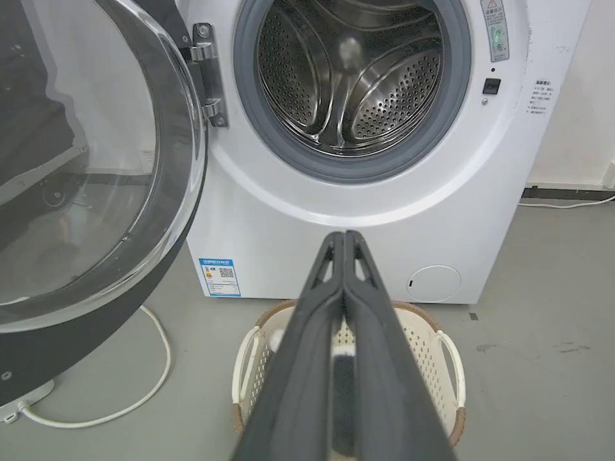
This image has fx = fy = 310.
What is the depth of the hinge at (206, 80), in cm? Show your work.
True size ≈ 13.8 cm
Edge pixels: (197, 23), (213, 125)
Size in the image = √((213 − 197)² + (125 − 23)²) = 103 px
Distance from the camera = focal length × true size ÷ size in the image = 310 × 13.8 ÷ 103 = 41.5 cm
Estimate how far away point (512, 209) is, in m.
0.553
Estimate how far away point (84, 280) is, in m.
0.294
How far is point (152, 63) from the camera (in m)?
0.284
